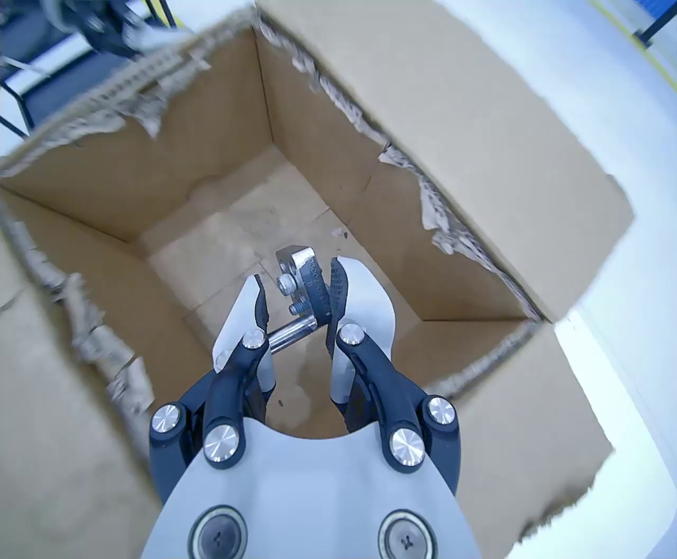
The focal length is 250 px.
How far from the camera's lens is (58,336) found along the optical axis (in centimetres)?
13.6

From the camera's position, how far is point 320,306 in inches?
4.86

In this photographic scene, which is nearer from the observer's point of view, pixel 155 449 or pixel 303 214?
pixel 155 449

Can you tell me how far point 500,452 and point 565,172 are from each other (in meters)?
0.183

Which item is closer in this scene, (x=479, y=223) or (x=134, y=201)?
(x=479, y=223)

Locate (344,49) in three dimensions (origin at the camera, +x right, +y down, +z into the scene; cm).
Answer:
(1.2, -15.3, 16.9)

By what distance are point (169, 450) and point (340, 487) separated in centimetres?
4.3

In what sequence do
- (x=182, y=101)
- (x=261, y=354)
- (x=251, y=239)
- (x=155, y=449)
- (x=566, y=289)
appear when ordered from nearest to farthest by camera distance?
(x=155, y=449) < (x=261, y=354) < (x=566, y=289) < (x=182, y=101) < (x=251, y=239)

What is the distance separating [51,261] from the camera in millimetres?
163

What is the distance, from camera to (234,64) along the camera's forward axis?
0.203m

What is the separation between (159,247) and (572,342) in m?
0.529

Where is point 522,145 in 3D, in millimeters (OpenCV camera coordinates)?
(132, -84, 161)

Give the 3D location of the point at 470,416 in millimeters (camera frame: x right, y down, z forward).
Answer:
(80, 82, 136)

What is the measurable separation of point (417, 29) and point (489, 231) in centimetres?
16.1

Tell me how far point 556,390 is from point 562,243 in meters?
0.091

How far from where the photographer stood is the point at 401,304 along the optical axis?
1.007 ft

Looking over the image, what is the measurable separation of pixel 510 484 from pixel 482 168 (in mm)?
192

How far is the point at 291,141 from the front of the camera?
0.900 ft

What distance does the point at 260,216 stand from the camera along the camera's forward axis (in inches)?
12.31

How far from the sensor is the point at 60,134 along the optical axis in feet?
0.528

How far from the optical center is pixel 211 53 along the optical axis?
185 mm

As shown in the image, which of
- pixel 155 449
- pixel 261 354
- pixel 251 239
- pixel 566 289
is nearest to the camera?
pixel 155 449

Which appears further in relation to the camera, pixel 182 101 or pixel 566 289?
pixel 182 101
